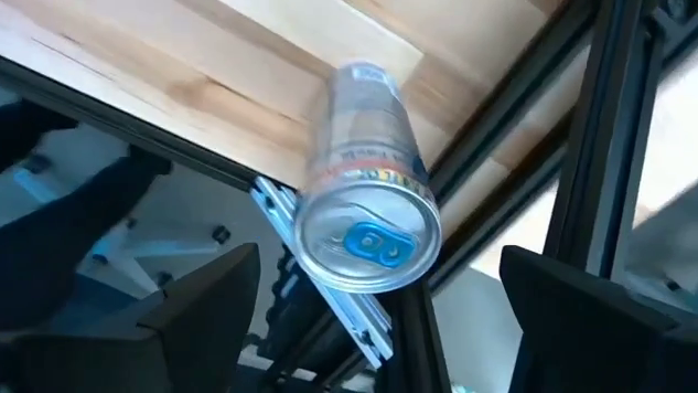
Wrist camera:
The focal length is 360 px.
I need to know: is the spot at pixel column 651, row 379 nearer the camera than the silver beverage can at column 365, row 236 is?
Yes.
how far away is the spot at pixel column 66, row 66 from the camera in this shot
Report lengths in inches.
Around 8.6 in.
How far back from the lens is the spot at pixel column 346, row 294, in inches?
Around 8.9 in.
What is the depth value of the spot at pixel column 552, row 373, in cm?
Around 8.4 cm.
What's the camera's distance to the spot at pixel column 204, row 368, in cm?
Around 7.5 cm.
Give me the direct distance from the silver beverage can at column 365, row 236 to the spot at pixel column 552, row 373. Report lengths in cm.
Around 6.5 cm.
